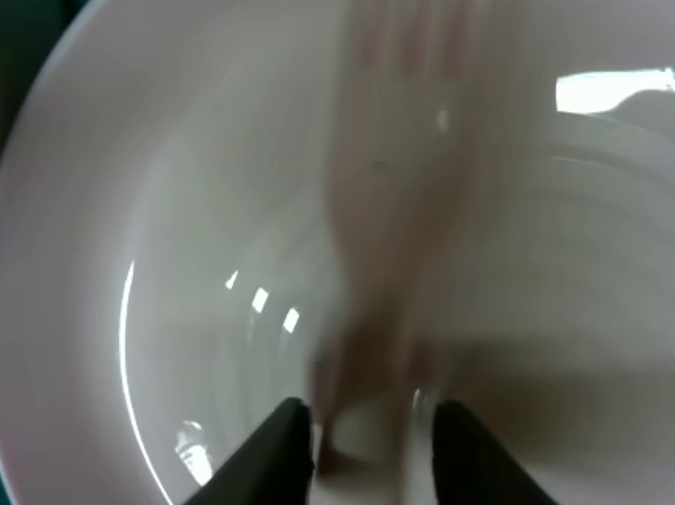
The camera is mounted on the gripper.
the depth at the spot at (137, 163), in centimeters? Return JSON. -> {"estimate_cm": 8.6}
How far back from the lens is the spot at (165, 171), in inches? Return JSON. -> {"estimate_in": 3.4}
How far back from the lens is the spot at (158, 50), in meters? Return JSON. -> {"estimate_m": 0.074}
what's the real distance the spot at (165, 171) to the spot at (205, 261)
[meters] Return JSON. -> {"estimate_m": 0.018}
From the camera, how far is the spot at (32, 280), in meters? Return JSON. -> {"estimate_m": 0.091}
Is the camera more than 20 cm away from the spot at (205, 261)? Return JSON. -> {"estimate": false}
